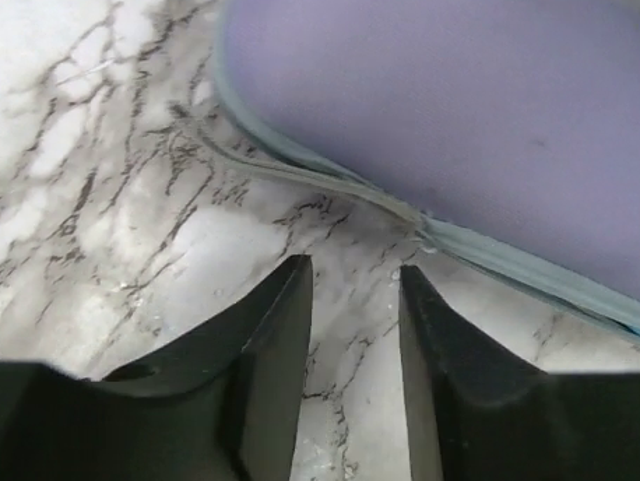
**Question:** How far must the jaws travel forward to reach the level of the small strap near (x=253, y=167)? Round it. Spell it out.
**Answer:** Four centimetres.

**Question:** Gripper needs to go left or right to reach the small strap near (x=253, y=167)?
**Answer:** Left.

